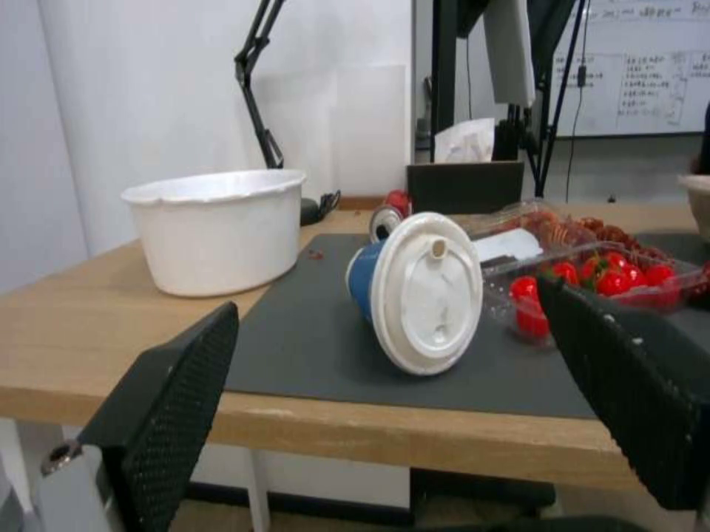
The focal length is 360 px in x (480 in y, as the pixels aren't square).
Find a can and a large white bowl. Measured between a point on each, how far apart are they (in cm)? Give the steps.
Can: at (415, 281), depth ≈ 24.6 cm
Large white bowl: at (218, 233), depth ≈ 38.8 cm
Offset in the image plane ≈ 19.0 cm
Depth offset = 38.8 - 24.6 = 14.2 cm
Distance = sqrt(offset in the image plane^2 + depth offset^2) = sqrt(19.0^2 + 14.2^2) = 23.7 cm
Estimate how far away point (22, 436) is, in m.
0.396
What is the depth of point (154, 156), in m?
0.925
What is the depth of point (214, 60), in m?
0.848
